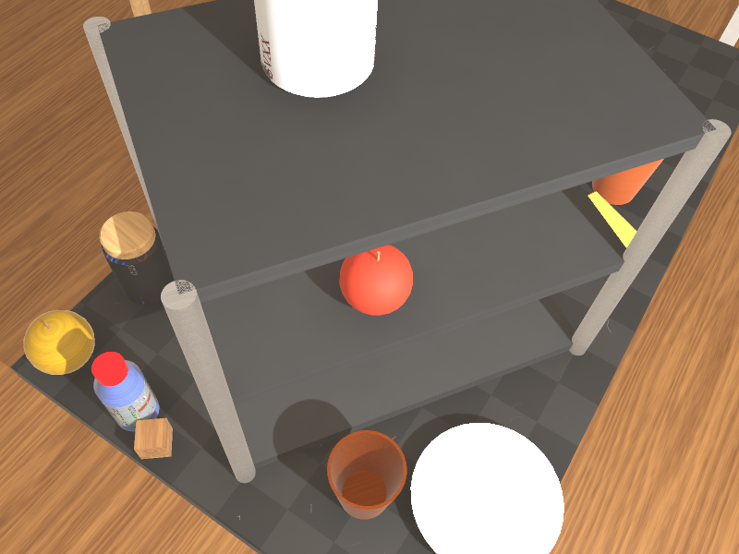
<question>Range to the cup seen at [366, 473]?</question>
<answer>About 70.0 centimetres</answer>
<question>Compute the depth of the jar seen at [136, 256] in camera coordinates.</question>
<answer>About 72.3 centimetres</answer>
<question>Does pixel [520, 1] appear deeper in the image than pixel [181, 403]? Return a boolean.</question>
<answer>False</answer>
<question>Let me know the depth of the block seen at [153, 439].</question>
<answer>About 68.4 centimetres</answer>
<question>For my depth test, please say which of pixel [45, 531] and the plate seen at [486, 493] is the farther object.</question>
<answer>Pixel [45, 531]</answer>
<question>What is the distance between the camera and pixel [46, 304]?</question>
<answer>About 158.6 centimetres</answer>
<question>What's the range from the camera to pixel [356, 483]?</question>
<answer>About 69.4 centimetres</answer>
